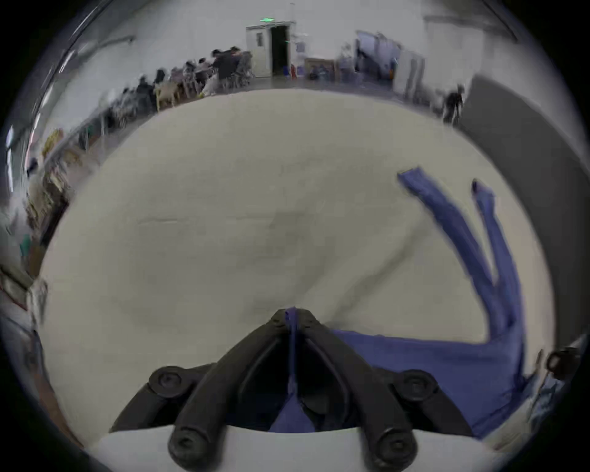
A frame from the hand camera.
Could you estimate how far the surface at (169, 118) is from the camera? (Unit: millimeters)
513
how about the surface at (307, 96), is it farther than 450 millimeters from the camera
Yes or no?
Yes
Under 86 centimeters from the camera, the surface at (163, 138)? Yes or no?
Yes
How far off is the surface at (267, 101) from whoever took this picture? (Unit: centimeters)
53.2
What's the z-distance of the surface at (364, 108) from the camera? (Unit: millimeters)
559
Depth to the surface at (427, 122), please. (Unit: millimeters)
625
